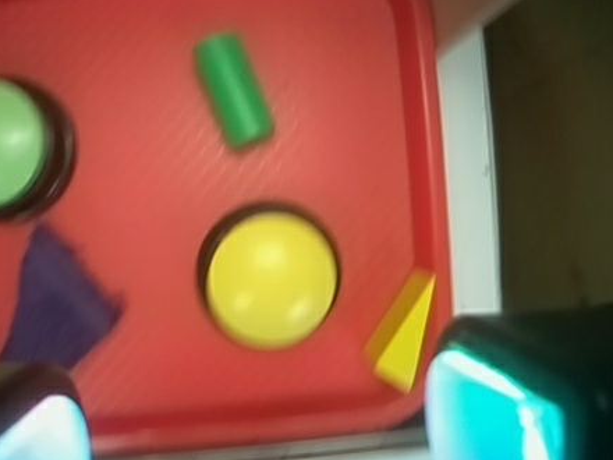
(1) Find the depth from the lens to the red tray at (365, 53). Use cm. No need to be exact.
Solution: Estimated at 28cm.
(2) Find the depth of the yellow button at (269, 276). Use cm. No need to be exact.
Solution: Estimated at 25cm.
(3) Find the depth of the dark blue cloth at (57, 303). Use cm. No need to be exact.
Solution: Estimated at 27cm.
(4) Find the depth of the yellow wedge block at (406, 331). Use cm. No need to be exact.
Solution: Estimated at 26cm.
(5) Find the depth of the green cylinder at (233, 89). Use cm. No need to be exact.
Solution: Estimated at 25cm.
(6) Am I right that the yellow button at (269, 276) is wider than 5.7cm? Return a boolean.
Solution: true
